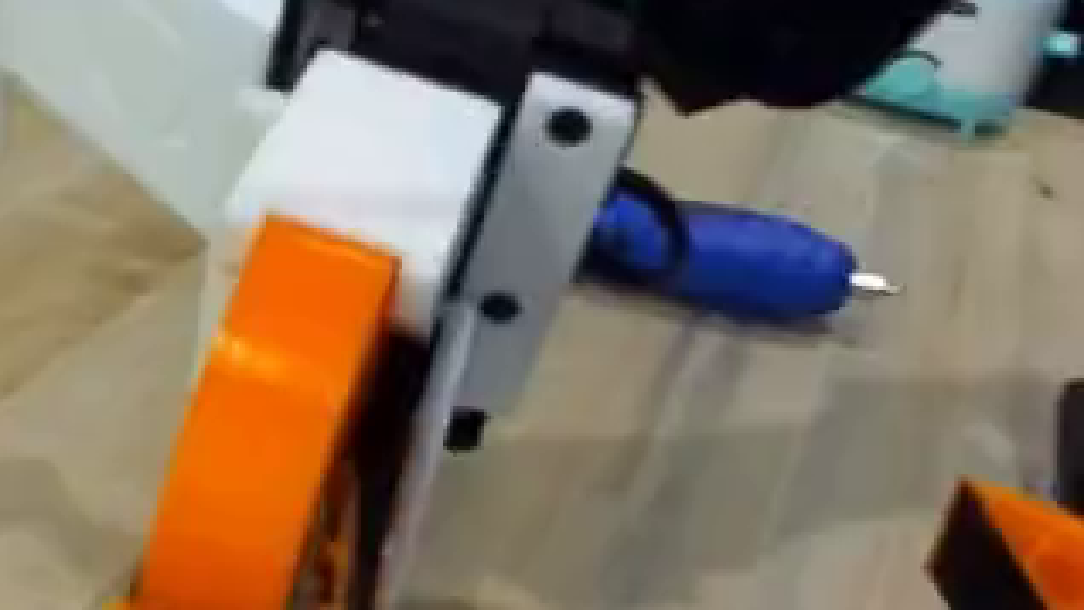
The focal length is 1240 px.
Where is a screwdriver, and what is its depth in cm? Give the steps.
Position in the image: (765, 270)
Edges: (734, 313), (754, 213)
Apparent span = sqrt((754 - 734)**2 + (313 - 213)**2) = 102 px
Real span ~ 4.5 cm
Depth = focal length * real span / apparent span = 1240 * 4.5 / 102 = 54.7 cm
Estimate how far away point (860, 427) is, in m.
0.52
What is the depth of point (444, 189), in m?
0.18
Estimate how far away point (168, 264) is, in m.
0.57
